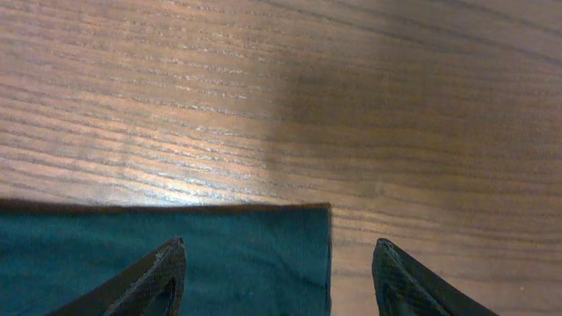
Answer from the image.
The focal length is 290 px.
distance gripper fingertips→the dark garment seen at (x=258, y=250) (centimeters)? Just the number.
7.3
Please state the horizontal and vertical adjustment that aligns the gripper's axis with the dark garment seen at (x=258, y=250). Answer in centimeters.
1.2 left / 4.6 down
